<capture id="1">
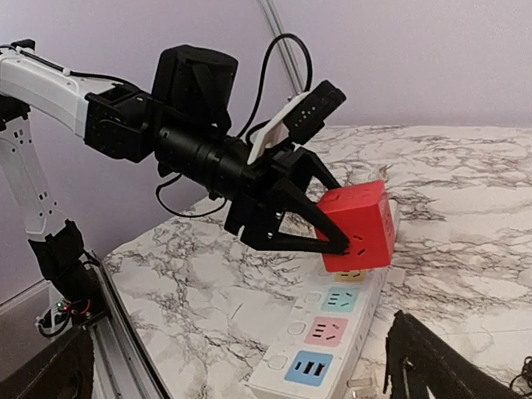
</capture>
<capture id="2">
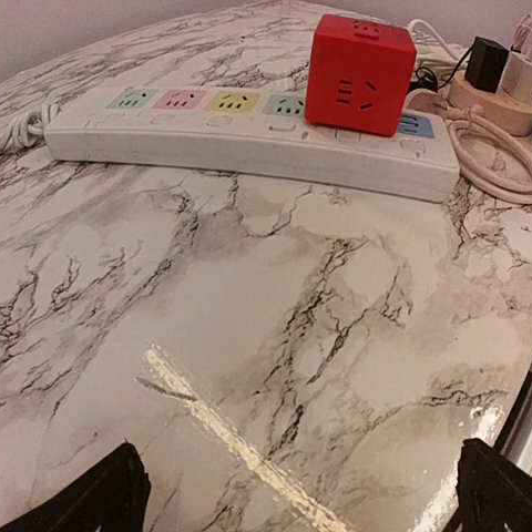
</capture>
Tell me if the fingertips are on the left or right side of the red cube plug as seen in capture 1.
Left
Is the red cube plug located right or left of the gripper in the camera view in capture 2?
Right
